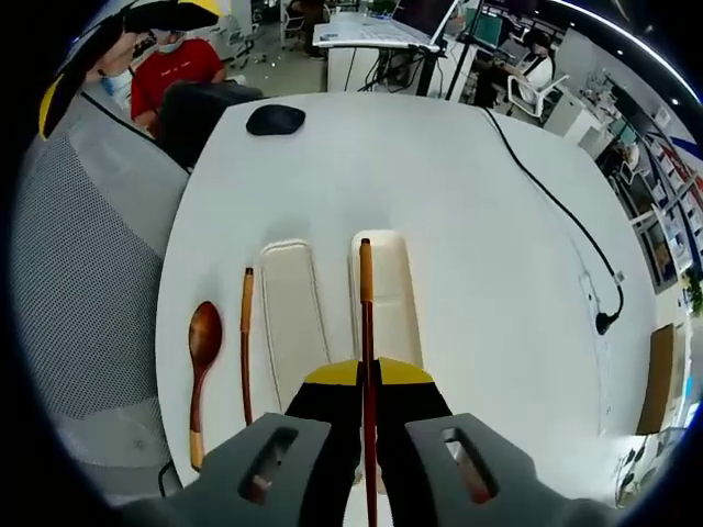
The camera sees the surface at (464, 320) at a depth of 0.208 meters.
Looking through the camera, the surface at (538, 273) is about 0.241 meters away.
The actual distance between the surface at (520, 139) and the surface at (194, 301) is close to 0.662 meters.
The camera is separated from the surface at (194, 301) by 0.190 meters.
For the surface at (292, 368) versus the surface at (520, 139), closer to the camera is the surface at (292, 368).
